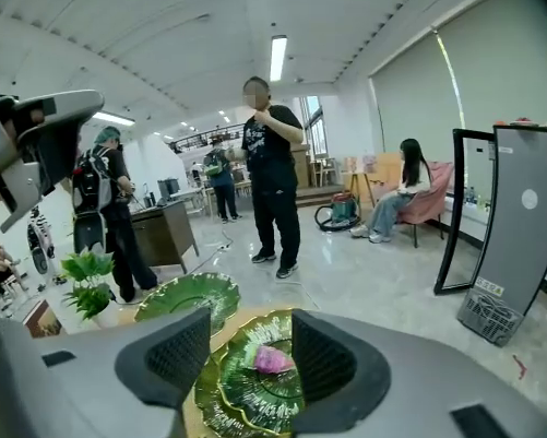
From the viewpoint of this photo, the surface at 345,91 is 10.4 feet away.
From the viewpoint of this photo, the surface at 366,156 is 7.4 feet away.
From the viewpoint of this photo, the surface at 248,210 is 13.6 feet away.
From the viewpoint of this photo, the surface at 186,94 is 9.0 feet away.
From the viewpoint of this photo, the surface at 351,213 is 7.8 feet away.
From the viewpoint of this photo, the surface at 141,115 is 9.2 feet away.
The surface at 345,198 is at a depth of 7.6 feet.
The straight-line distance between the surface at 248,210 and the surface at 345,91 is 12.0 feet.
